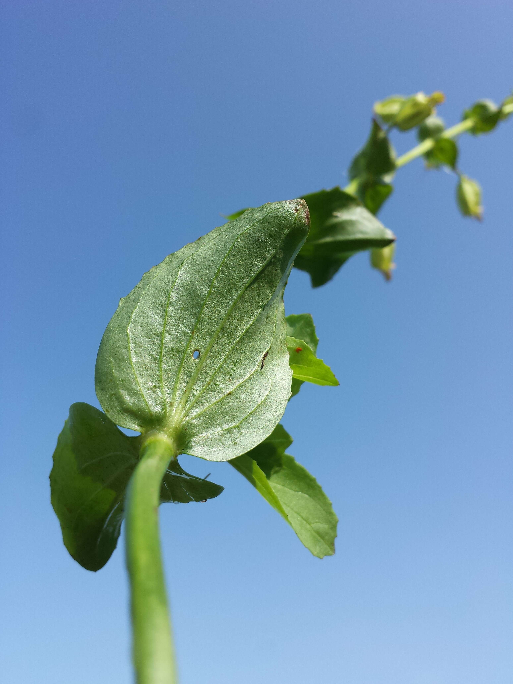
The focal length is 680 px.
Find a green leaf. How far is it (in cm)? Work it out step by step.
Location: (206, 337)
Edges: (159, 431), (282, 202)
Size in the image = sqrt((282 - 159)^2 + (431 - 202)^2) = 260 px
Real size: about 3.7 cm
Depth = focal length * real size / size in the image = 680 * 3.7 / 260 = 9.7 cm
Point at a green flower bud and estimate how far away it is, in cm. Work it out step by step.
Location: (416, 110)
Edges: (394, 125), (440, 92)
Size in the image = sqrt((440 - 394)^2 + (125 - 92)^2) = 57 px
Real size: about 1.4 cm
Depth = focal length * real size / size in the image = 680 * 1.4 / 57 = 16.7 cm
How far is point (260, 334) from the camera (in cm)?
9.7
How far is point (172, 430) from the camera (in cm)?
9.4
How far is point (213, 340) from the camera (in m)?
0.096
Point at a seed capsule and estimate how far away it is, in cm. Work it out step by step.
Location: (469, 198)
Edges: (462, 174), (479, 220)
Size in the image = sqrt((479 - 462)^2 + (220 - 174)^2) = 49 px
Real size: about 1.3 cm
Depth = focal length * real size / size in the image = 680 * 1.3 / 49 = 18.0 cm
